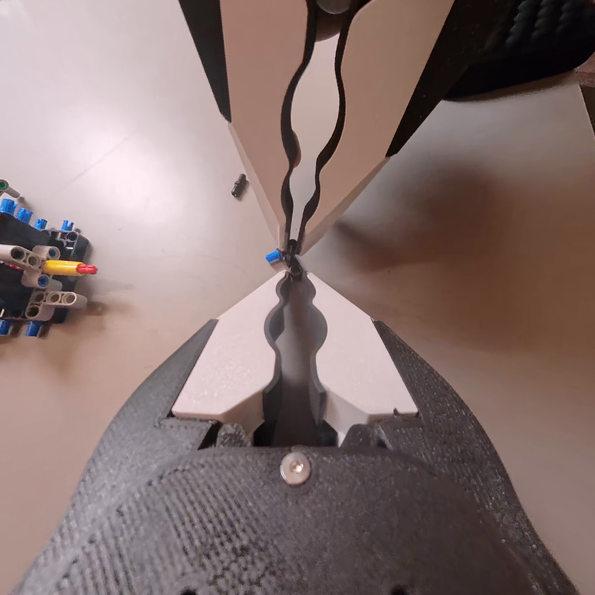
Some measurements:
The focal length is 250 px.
how far away is the lego model at (38, 273) from the camera in this shot
[centimeters] Leave out the unit.
12.9
Which is closer: point (372, 328), point (565, 205)?
point (372, 328)
Can you tell me whether point (369, 368) or point (384, 461) is closer to the camera?
point (384, 461)
Of point (410, 421) and point (129, 70), which lies nearer to the camera?
point (410, 421)
Looking at this photo, what's the depth of point (525, 336)? [centimeters] Leave out the unit.
14.9
how far between point (369, 368) and the lego model at (38, 273)
[centimeters] Leave out the unit.
16.7
